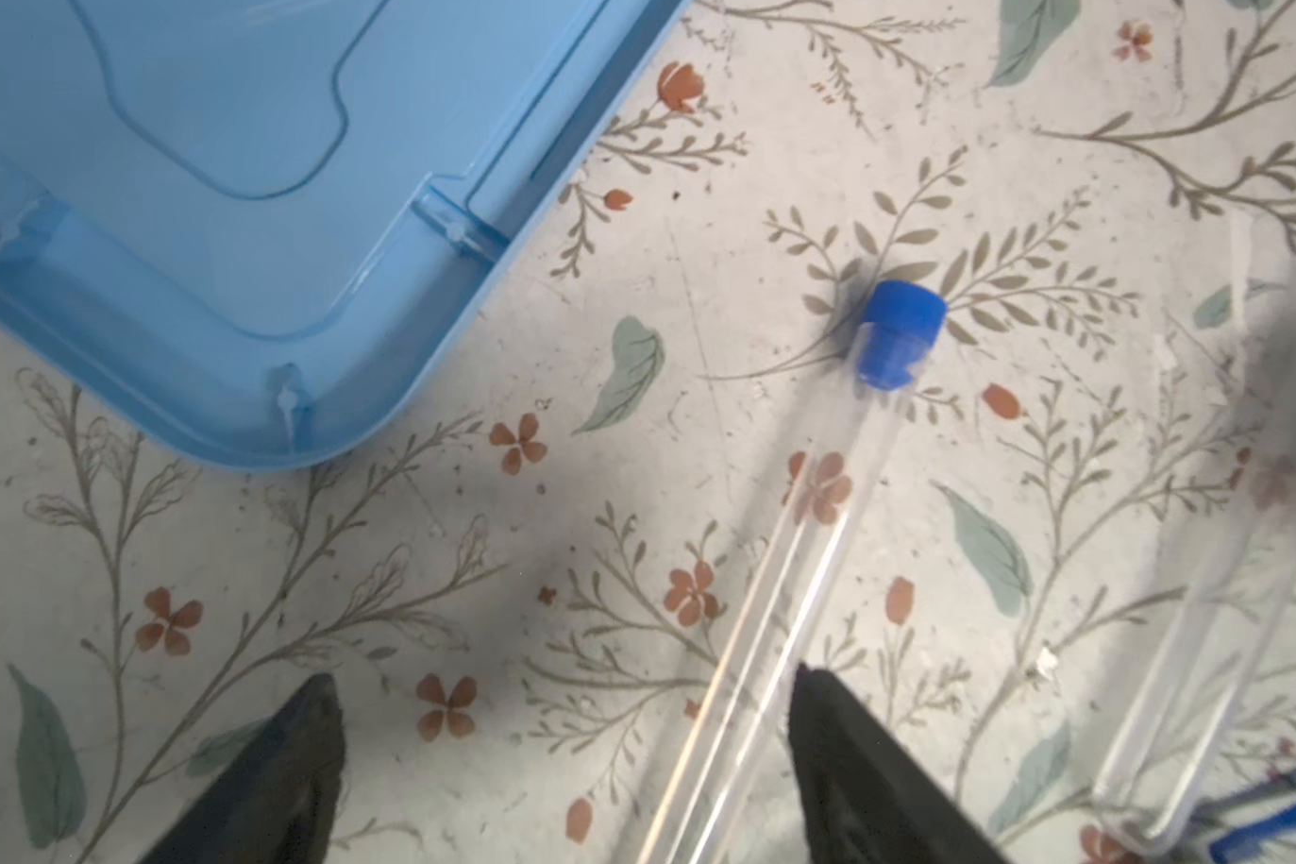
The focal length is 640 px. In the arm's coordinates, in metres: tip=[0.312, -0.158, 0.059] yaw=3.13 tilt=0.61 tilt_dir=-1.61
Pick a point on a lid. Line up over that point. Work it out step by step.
Lid: pixel (100, 73)
Where the gripper would land: (556, 626)
Gap right in the image ≈ -0.103 m
Gap up in the image ≈ 0.115 m
Image right, in the arm's axes = (cos(yaw), sin(yaw)) = (cos(3.13), sin(3.13)) = (-1.000, 0.012)
Image up, in the arm's axes = (-sin(yaw), cos(yaw)) = (-0.012, -1.000)
Move = gap right * image right + gap up * image up = -0.103 * (-1.000, 0.012) + 0.115 * (-0.012, -1.000) = (0.102, -0.116) m
Goal = tip + move = (0.312, -0.158) + (0.102, -0.116) = (0.414, -0.274) m
Length of the move = sqrt(0.102^2 + (-0.116)^2) = 0.154 m
Lined up to begin with (within 0.02 m)? 0.154 >= 0.02, so no
